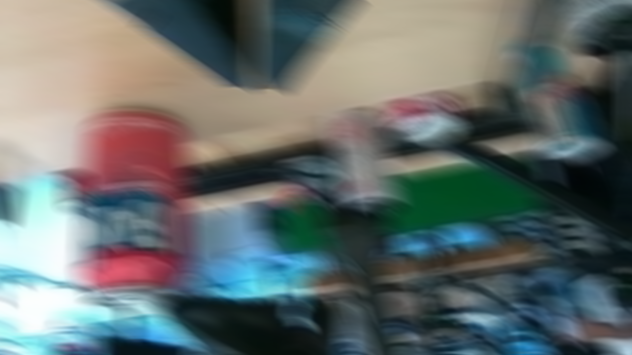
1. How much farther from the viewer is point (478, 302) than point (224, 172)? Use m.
about 1.515 m
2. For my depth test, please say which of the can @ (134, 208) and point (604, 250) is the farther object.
point (604, 250)
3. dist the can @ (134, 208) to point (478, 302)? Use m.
about 2.189 m
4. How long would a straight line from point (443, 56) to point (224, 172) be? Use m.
about 0.483 m
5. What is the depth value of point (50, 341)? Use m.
about 4.790 m
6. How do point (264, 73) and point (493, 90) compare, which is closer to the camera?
point (264, 73)
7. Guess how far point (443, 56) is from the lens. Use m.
about 0.337 m
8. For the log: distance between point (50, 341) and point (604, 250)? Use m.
about 4.721 m
